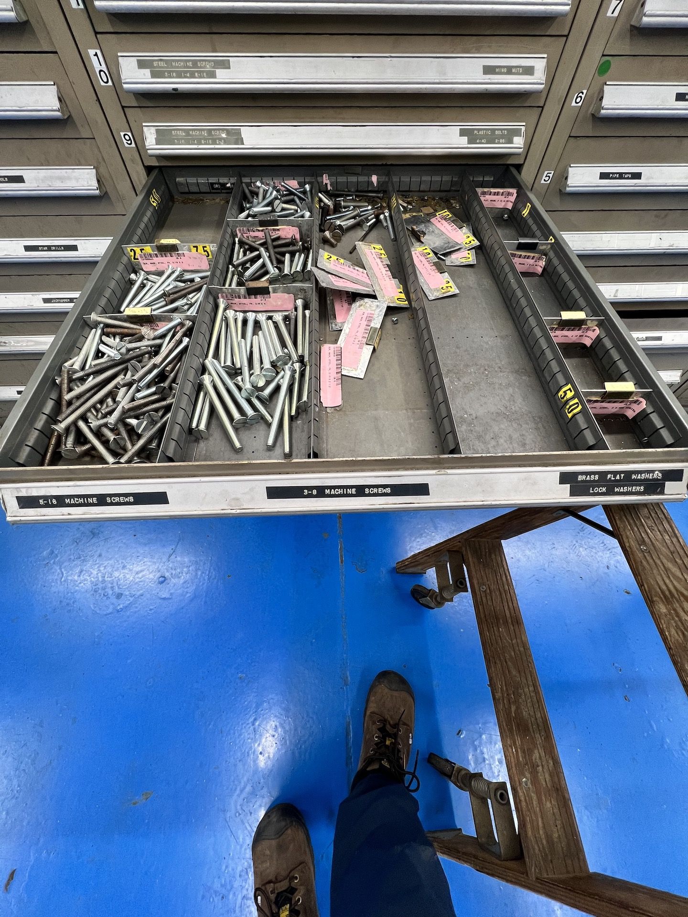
**Is the camera more than 200 cm away from the metal drawer front seen at (331, 71)? Yes or no?**
no

**Does point (261, 528) fall at a range of less than 170 cm from the camera? Yes or no?**
yes

**Can you tell if the cabinet drawer seen at (328, 68) is more than 56 cm away from the camera? Yes or no?**
yes

**What's the range from the camera to point (467, 341)?**
approximately 78.4 cm

**I want the one farther from the camera, point (427, 440) or point (687, 775).**
point (687, 775)

